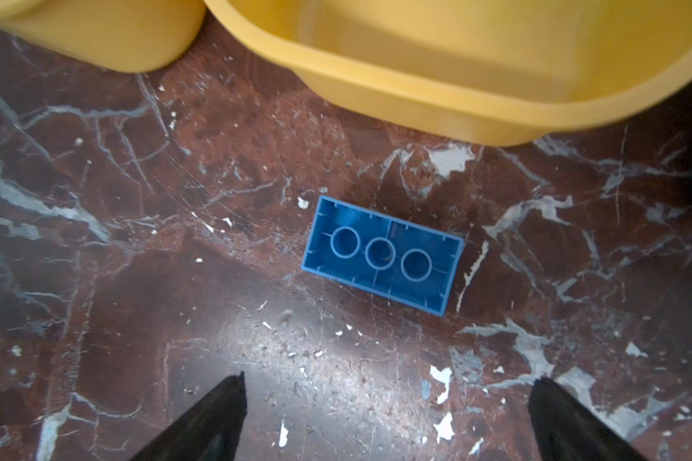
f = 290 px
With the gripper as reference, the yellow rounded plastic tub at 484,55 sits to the right.
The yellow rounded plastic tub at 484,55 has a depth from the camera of 13.9 cm.
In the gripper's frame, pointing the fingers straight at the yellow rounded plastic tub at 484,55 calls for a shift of 5.1 cm to the right and 9.3 cm up.
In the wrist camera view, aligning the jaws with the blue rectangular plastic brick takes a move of 0.3 cm to the left and 2.0 cm up.
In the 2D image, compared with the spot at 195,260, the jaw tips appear lower.
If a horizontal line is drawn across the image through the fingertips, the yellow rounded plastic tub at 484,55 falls above it.
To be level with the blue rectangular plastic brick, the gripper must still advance 4.8 cm.
